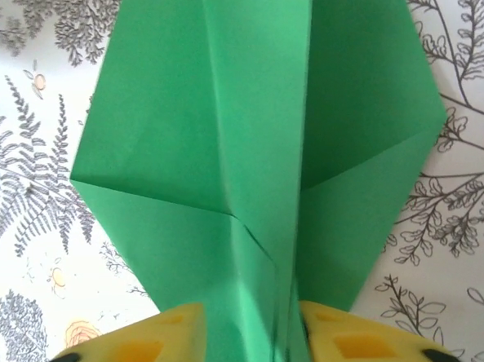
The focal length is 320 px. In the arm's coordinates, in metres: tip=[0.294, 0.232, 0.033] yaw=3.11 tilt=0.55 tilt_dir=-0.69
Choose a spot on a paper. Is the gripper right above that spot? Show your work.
Paper: pixel (226, 121)
Where the gripper would land: (258, 306)
Error right in the image ≈ -0.013 m
Error up in the image ≈ 0.058 m
Image right, in the arm's axes = (cos(yaw), sin(yaw)) = (cos(3.11), sin(3.11)) = (-1.000, 0.032)
Image up, in the arm's axes = (-sin(yaw), cos(yaw)) = (-0.032, -1.000)
Move = error right × image right + error up × image up = -0.013 × (-1.000, 0.032) + 0.058 × (-0.032, -1.000) = (0.011, -0.058) m
New position = tip + move = (0.294, 0.232) + (0.011, -0.058) = (0.305, 0.174) m
Distance to move = √(0.011² + (-0.058)²) = 0.059 m
Lined up (within 0.02 m)? 0.059 ≥ 0.02, so no
